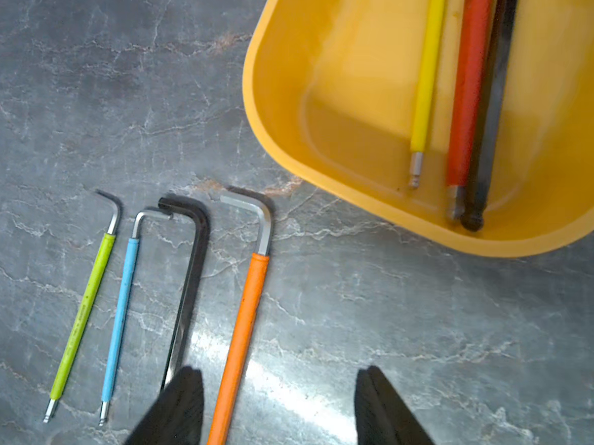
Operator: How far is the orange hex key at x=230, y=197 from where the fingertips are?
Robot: ~14.7 cm
